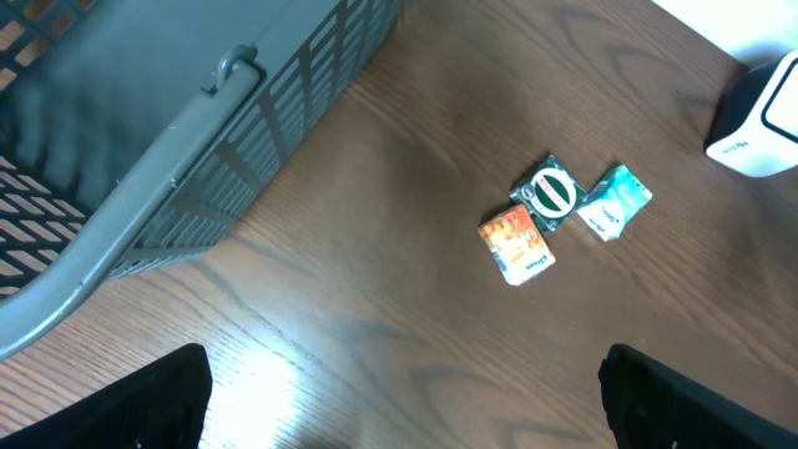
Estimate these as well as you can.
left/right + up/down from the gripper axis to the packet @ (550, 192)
right by 16.4 cm, down by 9.3 cm

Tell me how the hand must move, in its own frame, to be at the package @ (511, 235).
right by 11.6 cm, down by 12.6 cm, forward by 31.0 cm

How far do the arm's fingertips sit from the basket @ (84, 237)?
14.9 cm

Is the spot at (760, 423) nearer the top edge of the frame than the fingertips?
no

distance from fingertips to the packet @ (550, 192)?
39.7 cm

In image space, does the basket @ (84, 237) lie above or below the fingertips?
above

